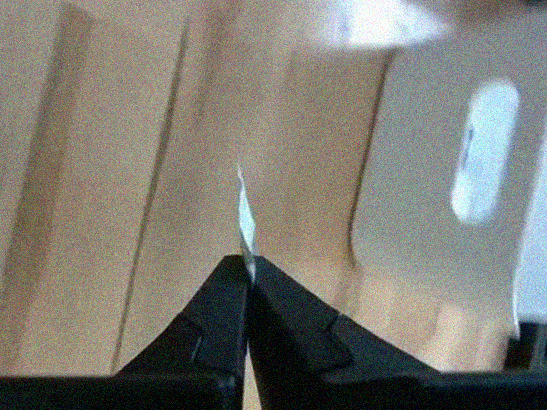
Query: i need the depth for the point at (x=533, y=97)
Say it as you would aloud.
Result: nineteen centimetres
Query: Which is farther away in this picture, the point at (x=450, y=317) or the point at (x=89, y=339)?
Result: the point at (x=450, y=317)
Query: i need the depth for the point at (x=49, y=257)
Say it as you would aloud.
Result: fourteen centimetres
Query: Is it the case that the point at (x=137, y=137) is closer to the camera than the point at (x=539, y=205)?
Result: yes
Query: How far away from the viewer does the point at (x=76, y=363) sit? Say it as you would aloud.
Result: fifteen centimetres
